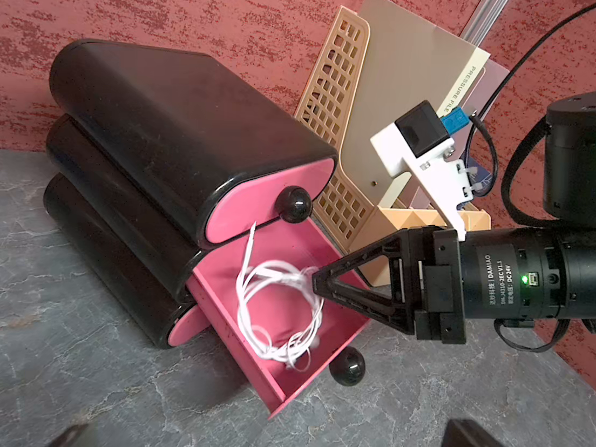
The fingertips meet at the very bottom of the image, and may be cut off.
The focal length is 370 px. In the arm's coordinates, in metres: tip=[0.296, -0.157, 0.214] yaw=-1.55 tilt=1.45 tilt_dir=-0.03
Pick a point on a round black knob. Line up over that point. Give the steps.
Round black knob: pixel (291, 201)
Going straight down, the gripper lands: below the image
Offset right in the image ≈ 0.035 m
Offset up in the image ≈ 0.210 m
Image right, in the arm's axes = (cos(yaw), sin(yaw)) = (cos(-1.55), sin(-1.55)) = (0.021, -1.000)
Image up, in the arm's axes = (-sin(yaw), cos(yaw)) = (1.000, 0.021)
Move = offset right × image right + offset up × image up = 0.035 × (0.021, -1.000) + 0.210 × (1.000, 0.021) = (0.211, -0.031) m
Goal = tip + move = (0.296, -0.157) + (0.211, -0.031) = (0.507, -0.188) m
Length of the move = √(0.211² + (-0.031)²) = 0.213 m
Already lined up (within 0.02 m)? 0.213 ≥ 0.02, so no
